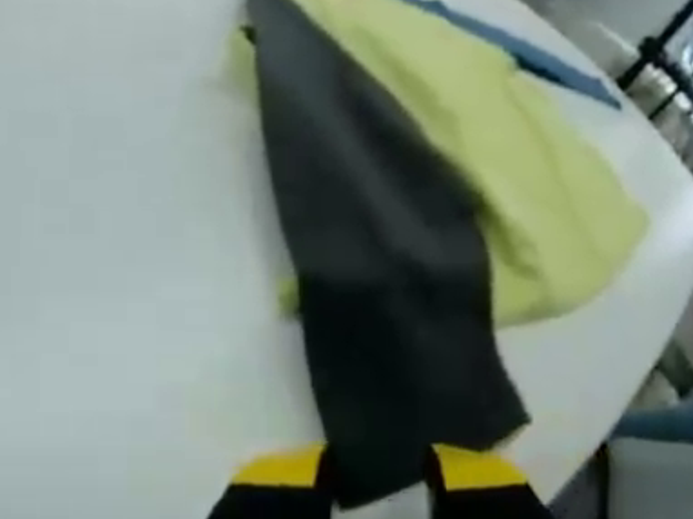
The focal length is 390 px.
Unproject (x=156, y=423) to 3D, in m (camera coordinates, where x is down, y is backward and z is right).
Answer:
(0.052, -0.107, -0.063)

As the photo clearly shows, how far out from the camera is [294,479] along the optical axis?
0.282 ft

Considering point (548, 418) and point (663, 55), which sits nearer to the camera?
point (548, 418)

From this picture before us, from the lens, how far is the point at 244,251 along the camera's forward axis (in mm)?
150

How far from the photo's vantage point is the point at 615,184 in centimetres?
30.6

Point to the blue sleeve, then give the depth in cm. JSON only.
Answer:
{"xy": [516, 42], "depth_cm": 44.3}

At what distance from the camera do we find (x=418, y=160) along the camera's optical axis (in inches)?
7.54

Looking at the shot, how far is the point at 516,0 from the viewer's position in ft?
2.323

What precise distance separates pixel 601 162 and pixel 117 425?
0.425 m

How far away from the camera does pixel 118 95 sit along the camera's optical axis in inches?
7.02

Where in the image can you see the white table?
(15, 314)

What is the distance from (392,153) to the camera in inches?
7.44

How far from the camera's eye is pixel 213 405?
116 mm

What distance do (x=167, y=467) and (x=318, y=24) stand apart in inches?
12.18

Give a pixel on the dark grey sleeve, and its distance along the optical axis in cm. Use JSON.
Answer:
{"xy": [387, 267], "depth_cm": 14.7}

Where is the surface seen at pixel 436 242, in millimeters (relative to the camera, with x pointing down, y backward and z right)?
(-8, -166, 39)

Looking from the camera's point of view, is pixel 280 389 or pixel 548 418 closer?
pixel 280 389

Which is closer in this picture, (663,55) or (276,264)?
(276,264)

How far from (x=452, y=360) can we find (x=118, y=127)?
7.66 inches

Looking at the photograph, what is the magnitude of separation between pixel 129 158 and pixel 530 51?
0.520m
